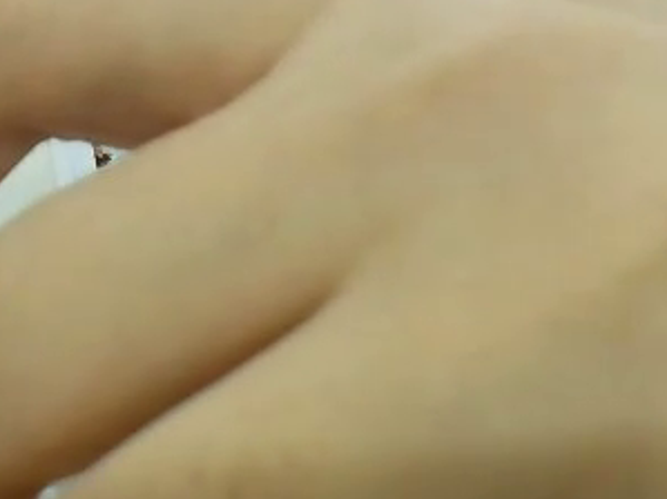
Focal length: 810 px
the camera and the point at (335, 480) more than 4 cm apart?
Yes.
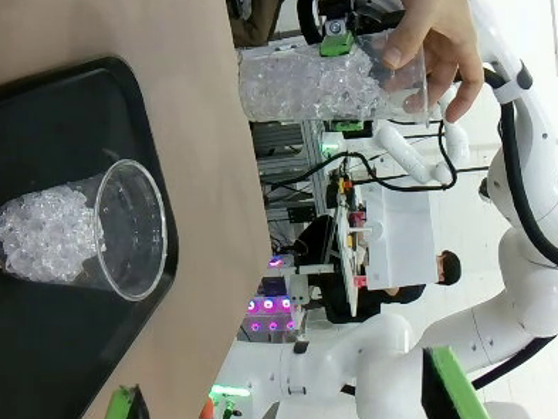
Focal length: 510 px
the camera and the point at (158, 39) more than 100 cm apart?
No.
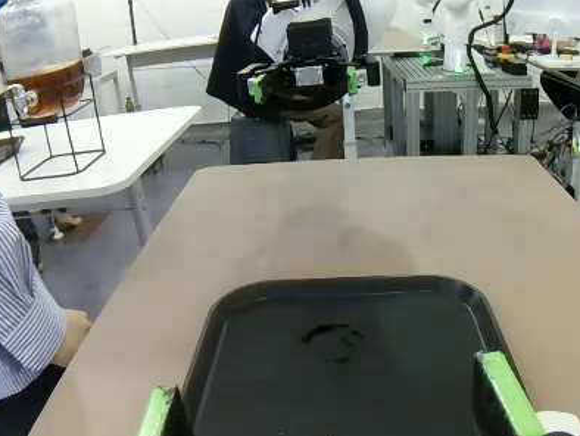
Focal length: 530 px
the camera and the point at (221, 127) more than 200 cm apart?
Yes.
